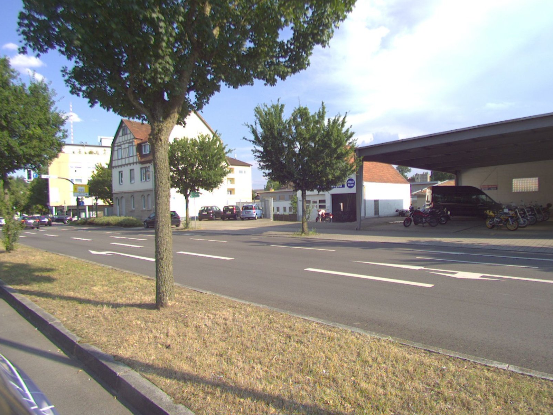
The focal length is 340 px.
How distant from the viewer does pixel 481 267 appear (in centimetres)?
801

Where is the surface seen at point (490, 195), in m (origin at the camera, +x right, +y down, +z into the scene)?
(20.94, -1.09, 32.70)

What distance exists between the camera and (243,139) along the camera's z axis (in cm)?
1959

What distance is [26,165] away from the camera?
11.7 metres

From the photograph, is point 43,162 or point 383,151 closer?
point 43,162

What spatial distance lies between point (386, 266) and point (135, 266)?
665 cm

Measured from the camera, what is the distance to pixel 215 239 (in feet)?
61.0

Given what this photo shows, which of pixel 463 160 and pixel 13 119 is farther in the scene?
pixel 463 160

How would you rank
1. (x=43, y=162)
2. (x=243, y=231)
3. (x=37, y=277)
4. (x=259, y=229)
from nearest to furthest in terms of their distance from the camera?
(x=37, y=277) < (x=43, y=162) < (x=243, y=231) < (x=259, y=229)

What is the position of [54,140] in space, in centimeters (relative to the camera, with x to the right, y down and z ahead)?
(-744, -220, 1195)

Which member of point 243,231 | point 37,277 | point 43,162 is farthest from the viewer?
point 243,231

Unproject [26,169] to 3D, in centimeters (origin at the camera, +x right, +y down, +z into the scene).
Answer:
(-879, -129, 1257)

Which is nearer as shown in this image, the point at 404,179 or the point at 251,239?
the point at 251,239

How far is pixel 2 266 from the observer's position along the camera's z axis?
9306 millimetres

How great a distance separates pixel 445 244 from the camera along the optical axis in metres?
13.3

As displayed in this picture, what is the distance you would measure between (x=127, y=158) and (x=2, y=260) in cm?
3248

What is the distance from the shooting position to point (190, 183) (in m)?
29.3

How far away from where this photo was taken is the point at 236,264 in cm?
968

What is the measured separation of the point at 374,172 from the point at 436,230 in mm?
18012

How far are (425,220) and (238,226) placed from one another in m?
15.3

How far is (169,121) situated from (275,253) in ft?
26.4

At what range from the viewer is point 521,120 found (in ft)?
48.9

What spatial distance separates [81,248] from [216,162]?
42.4ft
